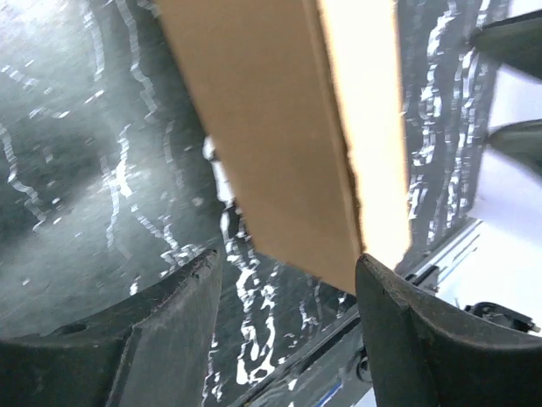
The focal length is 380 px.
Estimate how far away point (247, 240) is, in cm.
26.3
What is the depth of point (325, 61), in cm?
13.4
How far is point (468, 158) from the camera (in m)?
0.58
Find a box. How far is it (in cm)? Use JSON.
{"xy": [290, 61], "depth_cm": 14.4}
